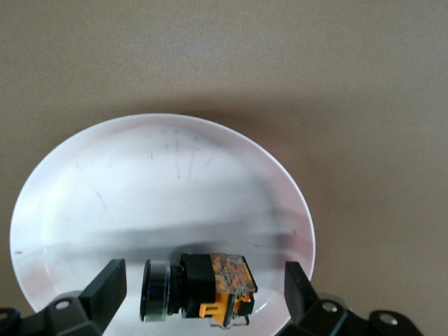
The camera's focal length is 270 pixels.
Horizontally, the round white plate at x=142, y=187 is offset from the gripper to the left.
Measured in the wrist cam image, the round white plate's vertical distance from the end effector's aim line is 4.7 centimetres up.
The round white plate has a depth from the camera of 17.0 centimetres.
